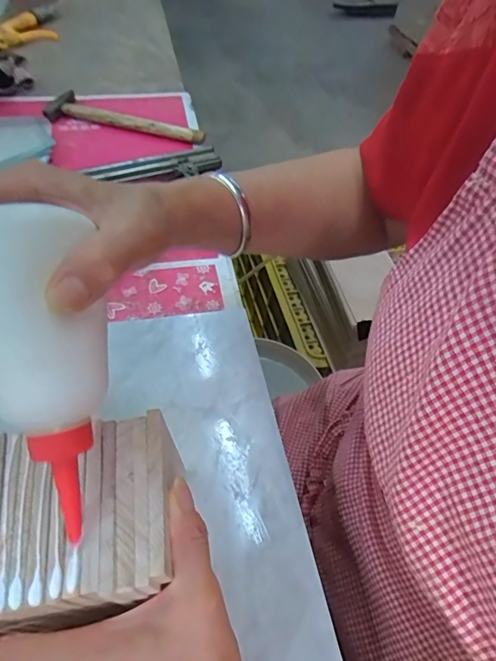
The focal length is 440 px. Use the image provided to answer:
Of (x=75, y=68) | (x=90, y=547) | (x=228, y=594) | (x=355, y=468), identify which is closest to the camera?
(x=90, y=547)

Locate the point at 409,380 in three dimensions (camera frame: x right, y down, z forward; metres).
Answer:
(0.082, 0.025, 0.222)

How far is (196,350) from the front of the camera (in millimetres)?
420

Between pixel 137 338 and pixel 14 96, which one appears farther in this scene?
pixel 14 96

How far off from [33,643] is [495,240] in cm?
28.4

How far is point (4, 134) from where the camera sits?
0.622 metres

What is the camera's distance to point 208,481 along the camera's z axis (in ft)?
1.134

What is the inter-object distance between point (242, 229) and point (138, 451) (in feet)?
0.541

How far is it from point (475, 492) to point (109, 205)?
0.718 feet

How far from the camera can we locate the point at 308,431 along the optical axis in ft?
1.516

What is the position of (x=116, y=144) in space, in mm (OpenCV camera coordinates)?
(-198, -282, 664)

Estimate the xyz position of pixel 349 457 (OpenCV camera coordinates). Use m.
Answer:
(0.092, 0.116, 0.399)

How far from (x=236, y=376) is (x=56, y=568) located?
227mm

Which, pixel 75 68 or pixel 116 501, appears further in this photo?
pixel 75 68

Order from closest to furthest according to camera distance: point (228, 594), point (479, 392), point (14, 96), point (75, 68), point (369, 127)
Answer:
point (479, 392), point (228, 594), point (14, 96), point (75, 68), point (369, 127)

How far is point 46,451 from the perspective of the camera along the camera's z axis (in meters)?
0.203

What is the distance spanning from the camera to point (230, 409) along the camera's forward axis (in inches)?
15.22

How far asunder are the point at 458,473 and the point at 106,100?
2.562 ft

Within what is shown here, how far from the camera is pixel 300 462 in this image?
44.3 centimetres

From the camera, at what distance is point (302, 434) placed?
0.462 m

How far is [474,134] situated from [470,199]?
1.38 inches

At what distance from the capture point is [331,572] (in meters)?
0.374
